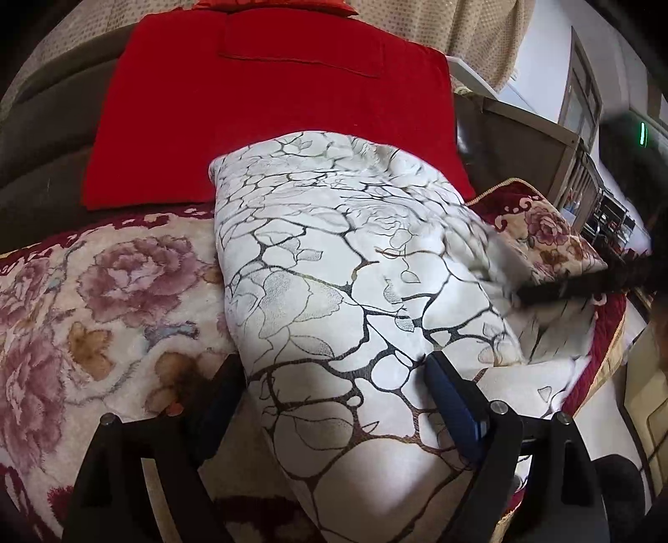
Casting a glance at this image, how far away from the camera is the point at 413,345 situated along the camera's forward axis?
10.7cm

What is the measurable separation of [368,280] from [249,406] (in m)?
0.096

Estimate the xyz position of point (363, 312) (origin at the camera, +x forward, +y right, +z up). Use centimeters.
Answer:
(10.9, 1.3, -1.1)

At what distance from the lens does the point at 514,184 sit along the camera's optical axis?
1.752 ft

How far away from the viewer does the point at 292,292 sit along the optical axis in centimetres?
11.0

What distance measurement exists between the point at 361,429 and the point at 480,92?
116.0cm

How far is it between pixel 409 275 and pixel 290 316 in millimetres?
68

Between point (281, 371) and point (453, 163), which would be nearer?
point (281, 371)

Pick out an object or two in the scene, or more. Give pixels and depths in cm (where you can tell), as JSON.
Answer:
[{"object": "red cushion", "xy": [272, 96], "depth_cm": 38.6}, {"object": "floral sofa cover", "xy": [105, 293]}, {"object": "large white garment", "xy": [334, 267], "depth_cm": 12.3}]

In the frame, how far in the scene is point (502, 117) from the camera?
0.665 meters

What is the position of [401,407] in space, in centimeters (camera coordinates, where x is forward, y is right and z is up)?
(8.4, 2.5, -4.4)

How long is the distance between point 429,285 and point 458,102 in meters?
0.929

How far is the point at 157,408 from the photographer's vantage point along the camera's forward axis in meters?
0.111

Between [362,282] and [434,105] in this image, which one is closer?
[362,282]

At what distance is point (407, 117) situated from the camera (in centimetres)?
49.4

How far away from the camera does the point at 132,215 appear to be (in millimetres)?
252

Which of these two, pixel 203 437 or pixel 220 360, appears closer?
pixel 203 437

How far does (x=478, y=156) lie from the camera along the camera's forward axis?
702mm
